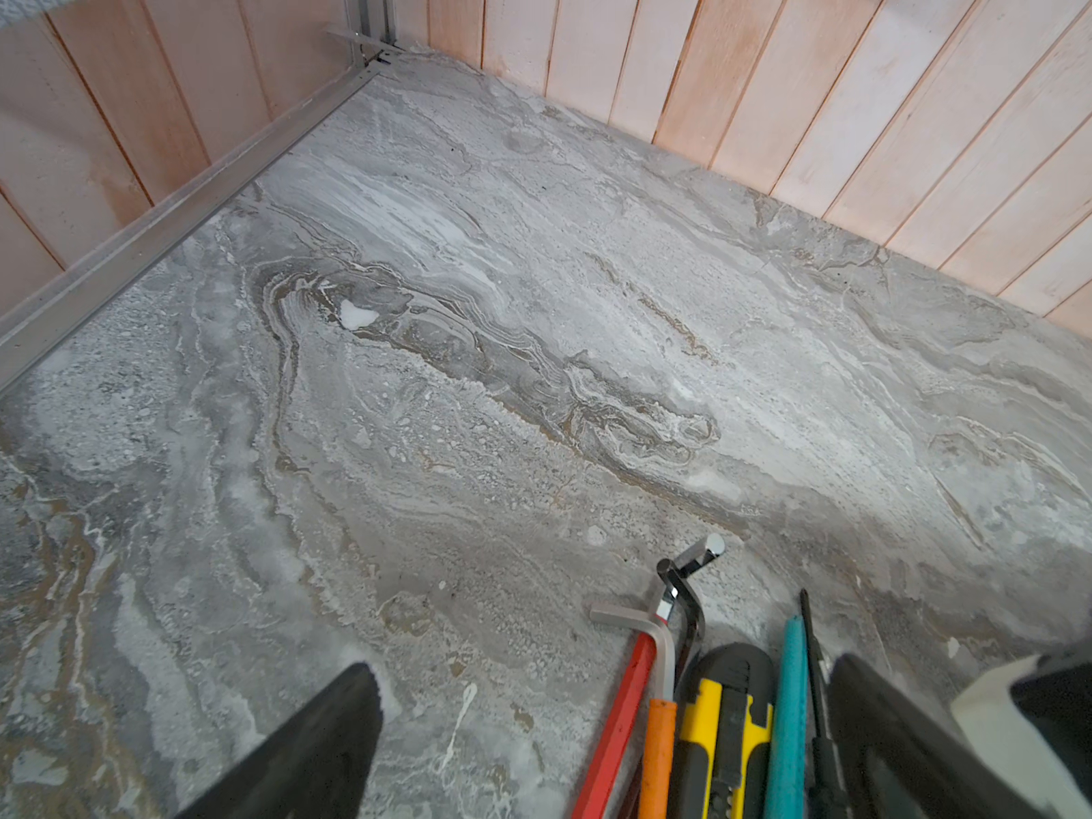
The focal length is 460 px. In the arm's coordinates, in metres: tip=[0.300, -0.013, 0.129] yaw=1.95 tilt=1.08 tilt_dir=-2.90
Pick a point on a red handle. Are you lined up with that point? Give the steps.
Red handle: at (590, 794)
Where the gripper would land, going straight down: (524, 722)
Offset right in the picture ~ 0.026 m
Offset up in the picture ~ -0.023 m
Picture right, in the arm's axes = (cos(yaw), sin(yaw)) = (cos(1.95), sin(1.95)) = (-0.370, 0.929)
Picture up, in the arm's axes = (-sin(yaw), cos(yaw)) = (-0.929, -0.370)
Move = offset right * picture right + offset up * picture up = 0.026 * (-0.370, 0.929) + (-0.023) * (-0.929, -0.370) = (0.012, 0.033) m
New position = tip + move = (0.300, -0.013) + (0.012, 0.033) = (0.312, 0.020) m
Distance to move = sqrt(0.012**2 + 0.033**2) = 0.035 m
Lined up (within 0.02 m)? 0.035 >= 0.02, so no
